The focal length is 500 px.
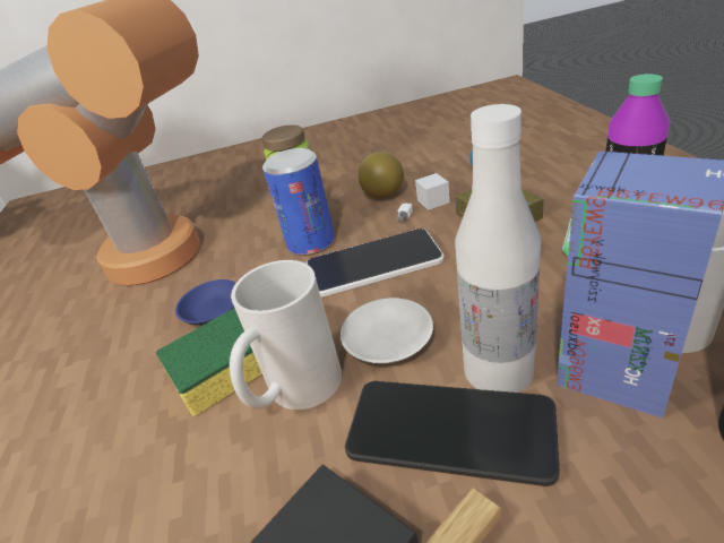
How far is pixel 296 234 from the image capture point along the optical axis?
2.042ft

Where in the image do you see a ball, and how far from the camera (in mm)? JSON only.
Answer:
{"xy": [380, 174], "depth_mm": 689}

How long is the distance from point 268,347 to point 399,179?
0.382m

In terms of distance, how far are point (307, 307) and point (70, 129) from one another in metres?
0.355

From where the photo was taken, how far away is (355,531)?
0.319 m

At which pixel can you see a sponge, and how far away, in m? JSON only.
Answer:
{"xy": [207, 362], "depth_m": 0.457}

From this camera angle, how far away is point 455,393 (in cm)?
41.8

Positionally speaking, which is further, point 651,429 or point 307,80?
point 307,80

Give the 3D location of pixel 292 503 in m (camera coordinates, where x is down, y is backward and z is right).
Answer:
(0.159, -0.341, -0.048)

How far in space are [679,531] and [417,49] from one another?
93.8 centimetres

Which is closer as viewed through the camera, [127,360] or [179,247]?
[127,360]

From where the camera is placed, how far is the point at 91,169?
1.843 feet

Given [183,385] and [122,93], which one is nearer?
[183,385]

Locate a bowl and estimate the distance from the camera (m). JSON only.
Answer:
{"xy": [206, 302], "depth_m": 0.591}

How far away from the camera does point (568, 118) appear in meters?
0.856

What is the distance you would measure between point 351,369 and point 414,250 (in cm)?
18.8

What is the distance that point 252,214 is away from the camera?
76.4 centimetres

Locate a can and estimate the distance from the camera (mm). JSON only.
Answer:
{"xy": [300, 200], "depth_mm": 594}

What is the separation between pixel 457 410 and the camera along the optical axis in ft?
1.325

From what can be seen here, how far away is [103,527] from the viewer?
0.382 meters

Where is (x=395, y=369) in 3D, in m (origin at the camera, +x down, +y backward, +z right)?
(0.091, -0.461, 0.031)
